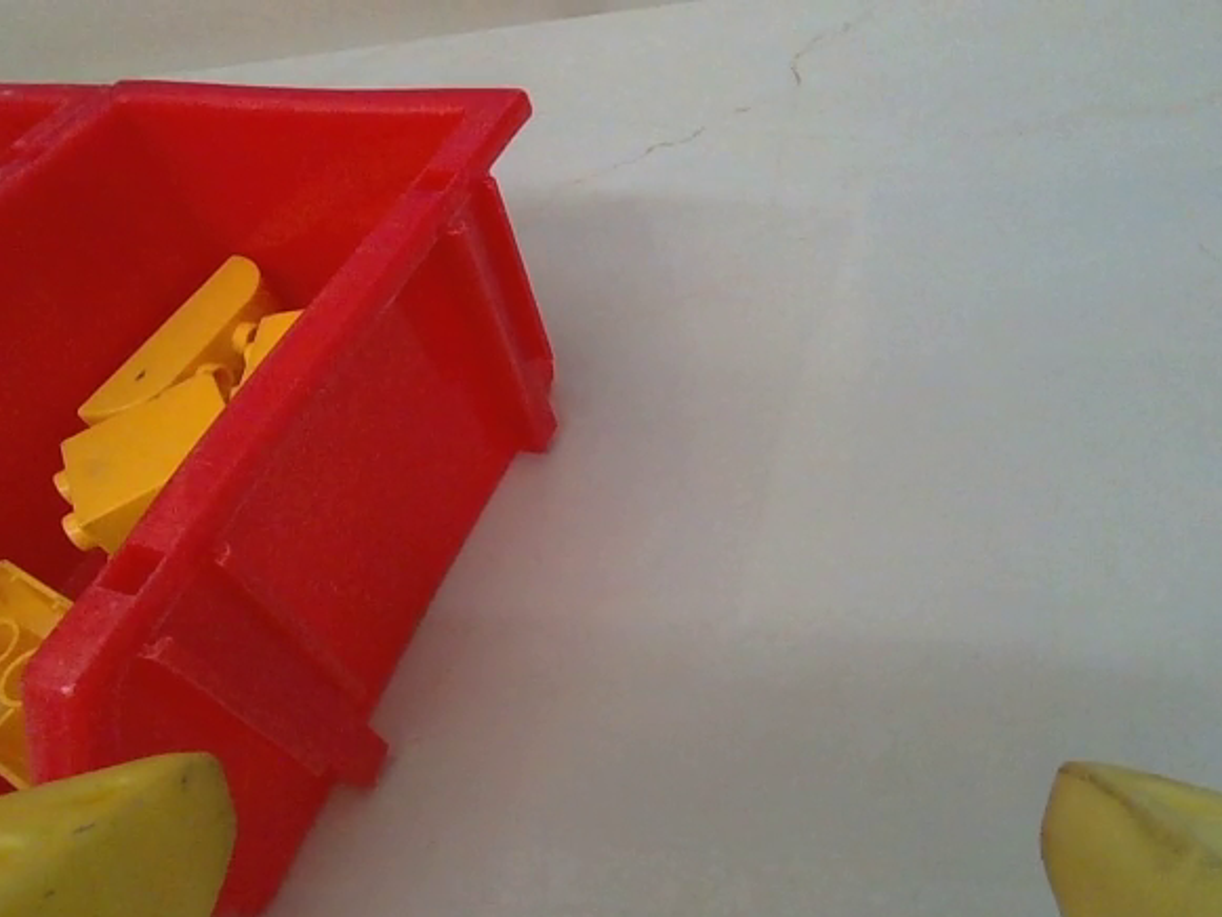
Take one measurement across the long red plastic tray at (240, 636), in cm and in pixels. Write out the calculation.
True size ~ 17.6 cm
Edge pixels: (256, 89), (256, 909)
Size in pixels = 909 - 89 = 820 px
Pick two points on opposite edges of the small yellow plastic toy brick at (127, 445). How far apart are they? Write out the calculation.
True size ~ 4.1 cm
Edge pixels: (65, 529), (174, 384)
Size in pixels = sqrt((174 - 65)**2 + (529 - 384)**2) = 181 px
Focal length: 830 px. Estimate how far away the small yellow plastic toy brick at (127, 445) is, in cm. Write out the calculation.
Depth = focal length * true size / size in pixels = 830 * 4.1 / 181 = 18.8 cm
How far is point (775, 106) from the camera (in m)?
0.296
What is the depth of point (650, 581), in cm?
18.4
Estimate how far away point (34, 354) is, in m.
0.194
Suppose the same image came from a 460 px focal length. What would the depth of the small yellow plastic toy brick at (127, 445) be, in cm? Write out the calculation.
Depth = focal length * true size / size in pixels = 460 * 4.1 / 181 = 10.4 cm
